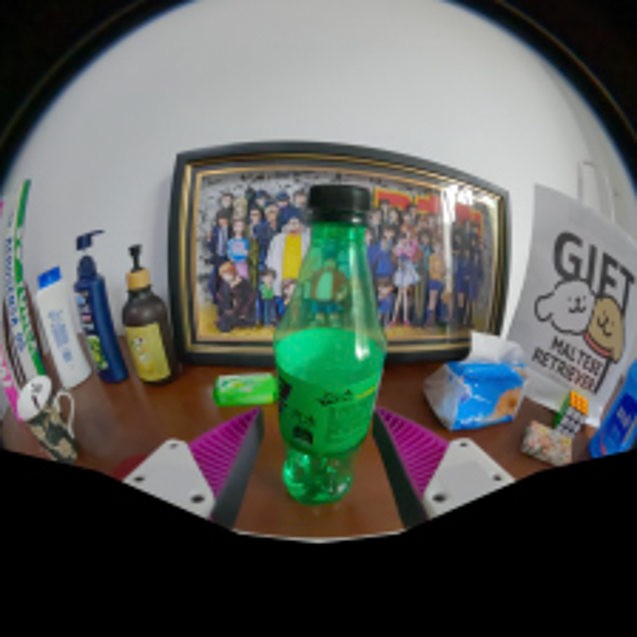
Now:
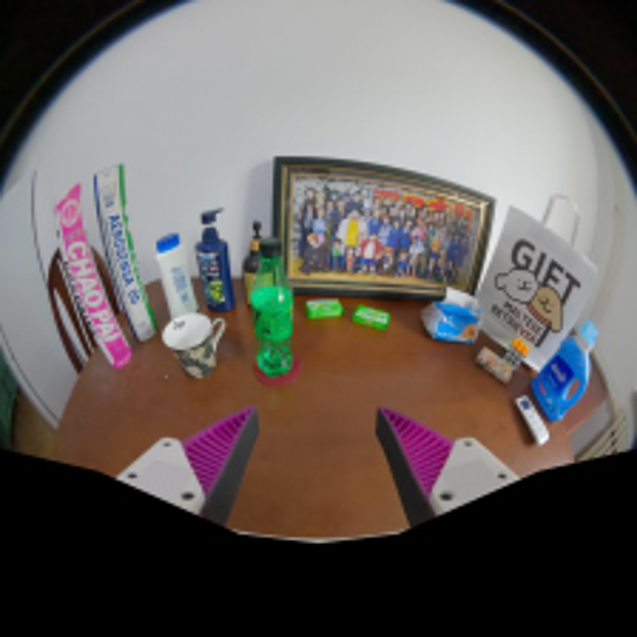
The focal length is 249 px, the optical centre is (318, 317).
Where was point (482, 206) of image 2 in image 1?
[492, 202]
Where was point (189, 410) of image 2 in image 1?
out of view
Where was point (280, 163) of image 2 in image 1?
[183, 161]
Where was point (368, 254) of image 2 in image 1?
[323, 293]
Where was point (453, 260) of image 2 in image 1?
[465, 290]
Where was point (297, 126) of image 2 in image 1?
[218, 120]
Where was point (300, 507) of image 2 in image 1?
out of view
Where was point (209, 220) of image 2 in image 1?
[84, 245]
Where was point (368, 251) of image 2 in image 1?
[323, 288]
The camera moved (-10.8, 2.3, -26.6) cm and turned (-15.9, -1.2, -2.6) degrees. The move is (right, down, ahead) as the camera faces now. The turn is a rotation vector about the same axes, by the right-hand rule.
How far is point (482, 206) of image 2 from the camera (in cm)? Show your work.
Same point in image 1: (492, 202)
Lens distortion: too large to triangulate
Estimated depth ≈ 54.4 cm
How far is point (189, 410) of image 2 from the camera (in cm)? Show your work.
Same point in image 1: out of view, so can't triangulate
Estimated depth ≈ 36.6 cm
